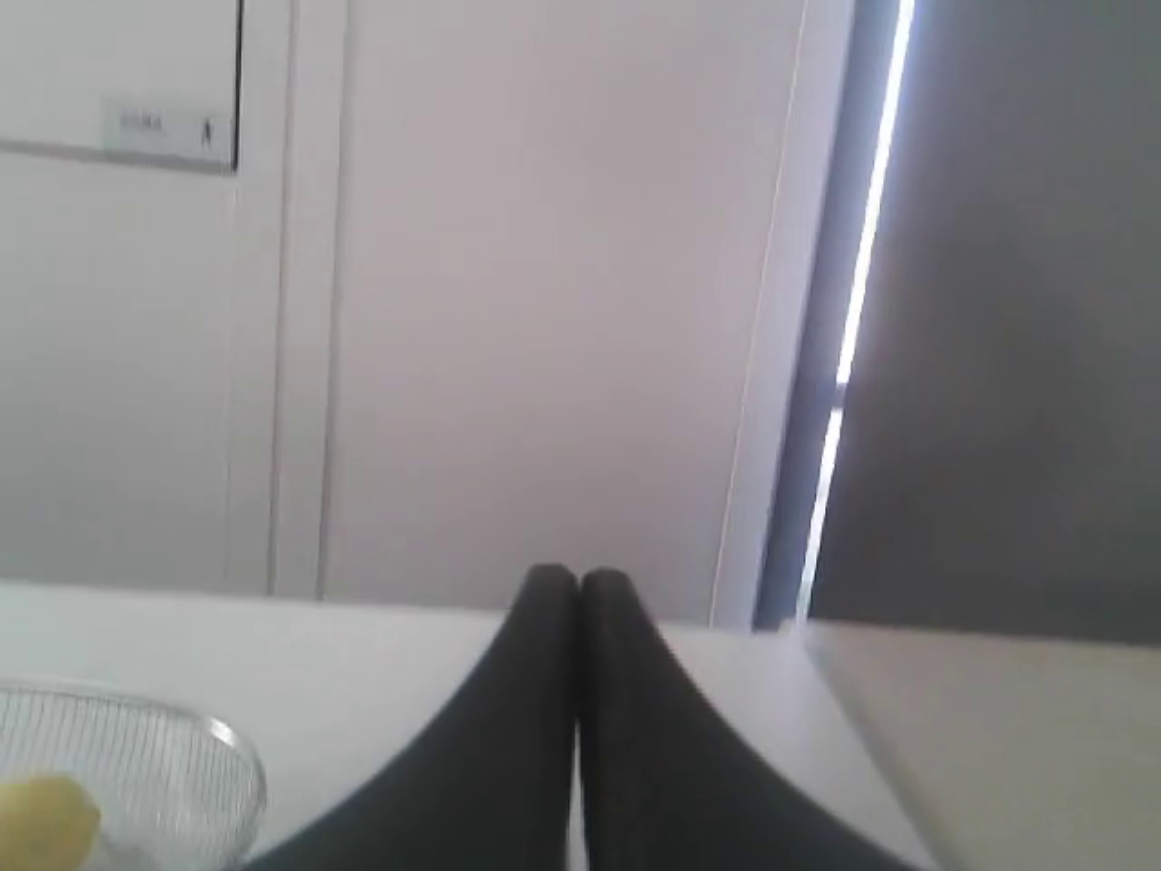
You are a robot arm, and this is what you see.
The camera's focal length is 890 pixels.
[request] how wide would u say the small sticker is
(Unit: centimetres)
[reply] 5.5 centimeters.
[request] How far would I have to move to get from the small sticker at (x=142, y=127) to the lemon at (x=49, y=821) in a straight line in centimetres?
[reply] 75.0 centimeters.
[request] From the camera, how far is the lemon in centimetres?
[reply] 44.4 centimeters.
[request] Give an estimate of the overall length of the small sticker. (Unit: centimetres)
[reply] 13.7 centimeters.
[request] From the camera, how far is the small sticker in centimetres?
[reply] 96.7 centimeters.
